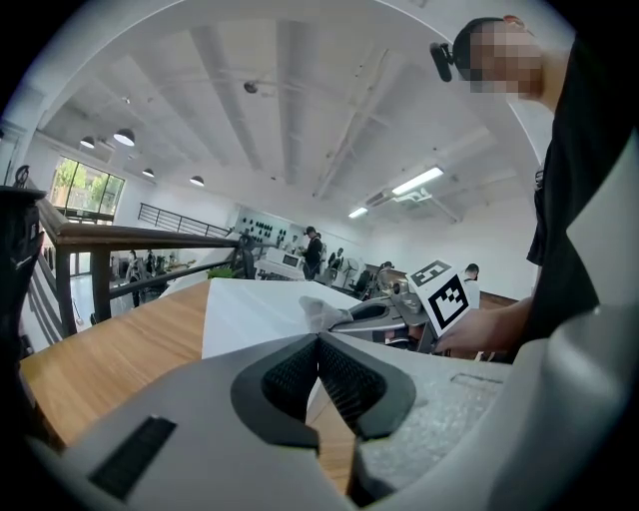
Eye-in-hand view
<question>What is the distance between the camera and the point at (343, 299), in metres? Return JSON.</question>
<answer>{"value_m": 0.527}</answer>
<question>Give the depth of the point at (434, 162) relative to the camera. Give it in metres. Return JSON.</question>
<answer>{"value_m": 2.080}</answer>
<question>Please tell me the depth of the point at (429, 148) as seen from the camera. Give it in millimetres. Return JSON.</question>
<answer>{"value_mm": 1891}</answer>
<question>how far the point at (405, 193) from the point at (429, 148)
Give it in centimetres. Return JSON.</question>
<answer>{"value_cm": 96.9}</answer>
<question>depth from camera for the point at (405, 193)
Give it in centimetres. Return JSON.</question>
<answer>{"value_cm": 266.9}</answer>
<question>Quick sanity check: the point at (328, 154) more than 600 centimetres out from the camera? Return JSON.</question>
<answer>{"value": false}</answer>
